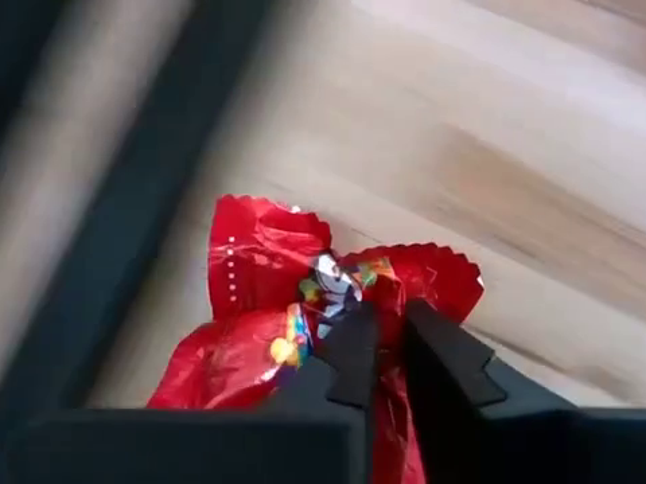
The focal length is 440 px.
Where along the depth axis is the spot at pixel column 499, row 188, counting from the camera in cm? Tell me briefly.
10.9 cm.
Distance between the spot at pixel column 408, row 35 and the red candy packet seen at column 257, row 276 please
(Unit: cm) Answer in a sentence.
I get 7.3 cm.
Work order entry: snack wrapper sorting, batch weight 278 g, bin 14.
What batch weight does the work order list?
278 g
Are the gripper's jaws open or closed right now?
The jaws look mostly closed, pinched around something.
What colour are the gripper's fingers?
The gripper's fingers are black.
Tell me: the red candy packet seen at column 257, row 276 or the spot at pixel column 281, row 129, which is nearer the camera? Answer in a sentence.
The closer one is the red candy packet seen at column 257, row 276.
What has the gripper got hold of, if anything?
A crinkled, shiny red wrapper
